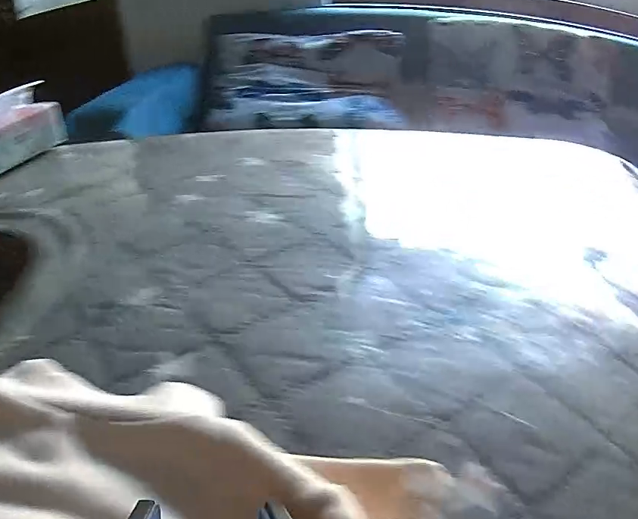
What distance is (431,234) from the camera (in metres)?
0.37

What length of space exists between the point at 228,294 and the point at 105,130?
45.90 inches

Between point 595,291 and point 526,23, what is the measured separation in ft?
5.28

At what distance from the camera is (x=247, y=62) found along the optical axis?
5.822ft

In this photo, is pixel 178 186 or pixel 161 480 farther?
pixel 178 186

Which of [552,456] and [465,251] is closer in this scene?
[552,456]

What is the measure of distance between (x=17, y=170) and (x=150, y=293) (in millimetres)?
369

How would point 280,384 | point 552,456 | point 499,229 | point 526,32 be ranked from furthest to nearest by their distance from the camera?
point 526,32, point 499,229, point 280,384, point 552,456

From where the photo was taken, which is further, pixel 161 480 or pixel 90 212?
pixel 90 212

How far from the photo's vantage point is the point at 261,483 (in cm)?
15.1

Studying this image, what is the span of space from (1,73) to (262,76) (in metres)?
1.45

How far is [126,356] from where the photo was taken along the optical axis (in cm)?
26.4

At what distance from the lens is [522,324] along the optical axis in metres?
0.28

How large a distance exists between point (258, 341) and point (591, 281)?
208 mm

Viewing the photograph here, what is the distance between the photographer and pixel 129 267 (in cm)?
34.8

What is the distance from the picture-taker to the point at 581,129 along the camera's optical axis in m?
1.66

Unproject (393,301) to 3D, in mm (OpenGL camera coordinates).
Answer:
(40, -21, -303)

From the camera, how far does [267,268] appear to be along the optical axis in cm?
33.6

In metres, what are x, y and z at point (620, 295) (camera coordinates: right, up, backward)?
(0.185, -0.012, -0.309)

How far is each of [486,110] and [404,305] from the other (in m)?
1.56

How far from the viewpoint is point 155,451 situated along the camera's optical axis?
0.527 feet

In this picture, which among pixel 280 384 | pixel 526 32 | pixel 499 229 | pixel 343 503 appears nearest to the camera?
pixel 343 503

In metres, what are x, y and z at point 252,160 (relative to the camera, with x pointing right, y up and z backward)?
(-0.058, 0.091, -0.508)
